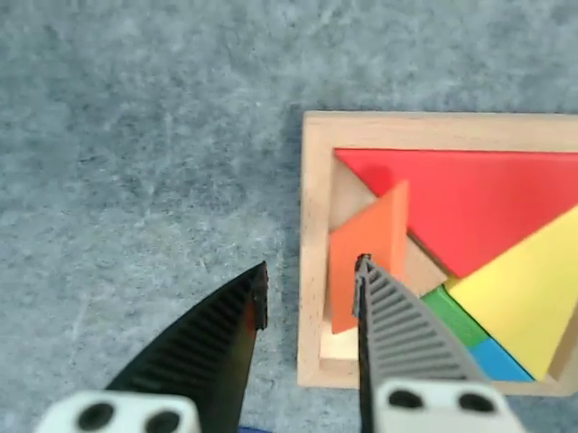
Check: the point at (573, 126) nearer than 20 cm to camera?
yes
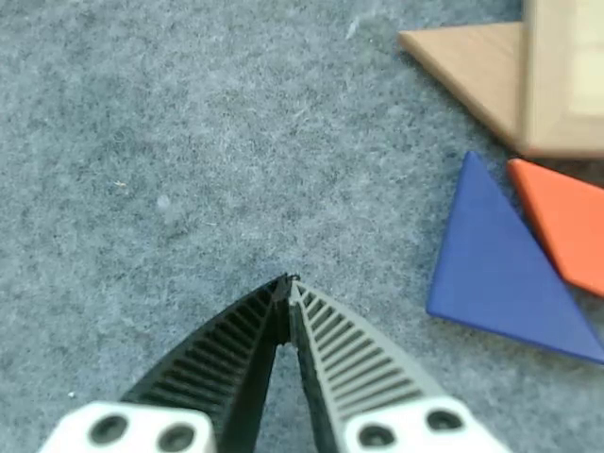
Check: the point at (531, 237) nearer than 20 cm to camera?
yes
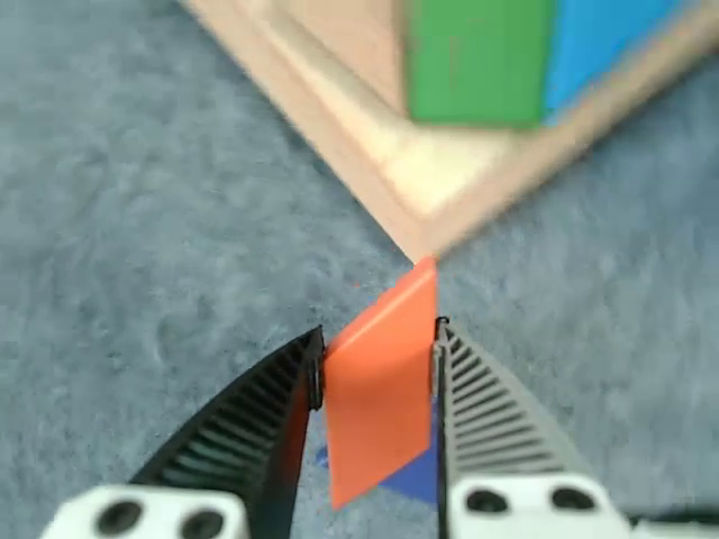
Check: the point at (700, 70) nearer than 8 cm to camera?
no
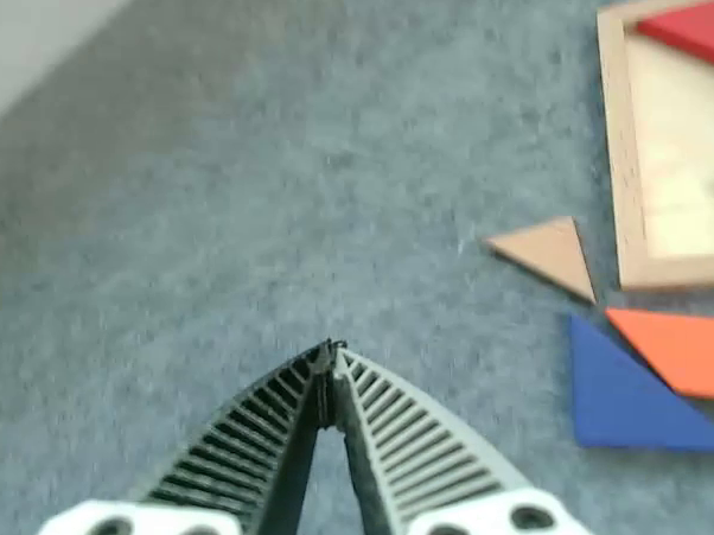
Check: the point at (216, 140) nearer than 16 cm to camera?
no
